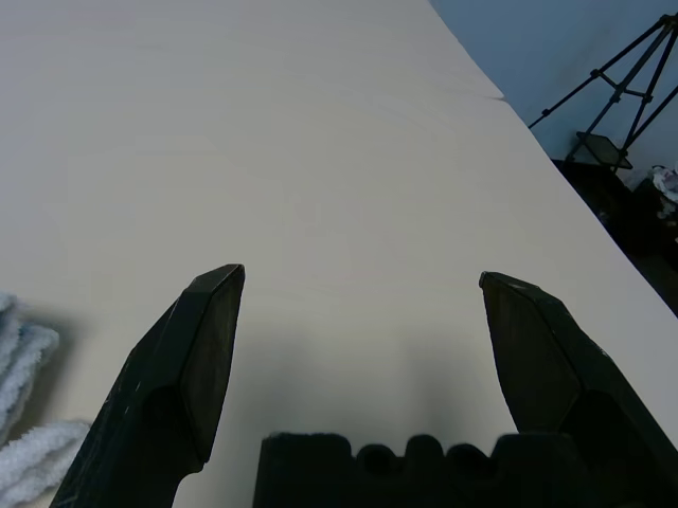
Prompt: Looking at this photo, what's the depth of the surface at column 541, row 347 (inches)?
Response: 3.6 in.

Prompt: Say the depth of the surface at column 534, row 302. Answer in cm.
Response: 9.6 cm.

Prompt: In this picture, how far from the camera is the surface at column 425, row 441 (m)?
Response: 0.065 m.

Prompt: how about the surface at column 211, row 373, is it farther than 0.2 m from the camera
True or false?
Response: False.

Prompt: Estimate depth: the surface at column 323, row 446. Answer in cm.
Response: 6.3 cm.

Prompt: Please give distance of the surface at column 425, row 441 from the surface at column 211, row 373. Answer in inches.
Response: 1.9 in.

